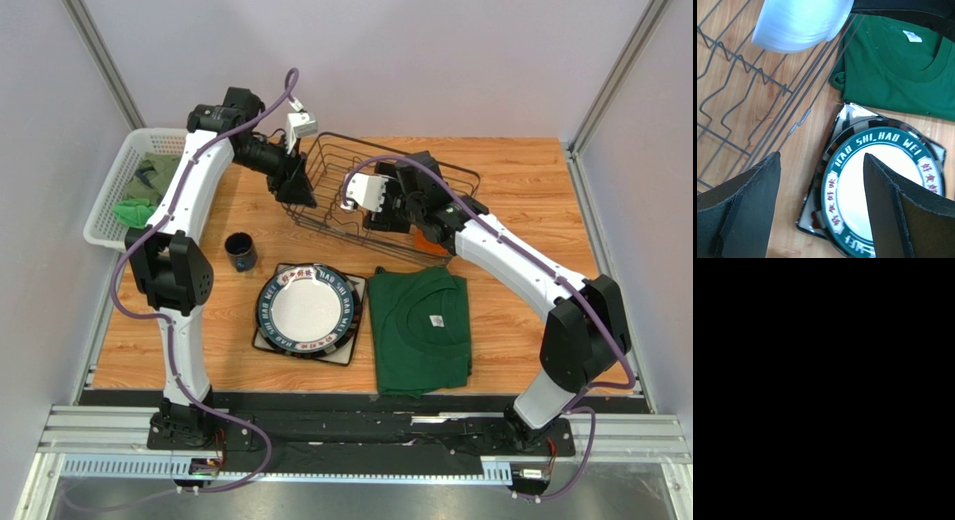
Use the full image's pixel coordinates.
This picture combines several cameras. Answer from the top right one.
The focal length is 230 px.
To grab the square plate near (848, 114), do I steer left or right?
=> right
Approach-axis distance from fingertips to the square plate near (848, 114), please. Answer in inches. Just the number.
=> 7.1
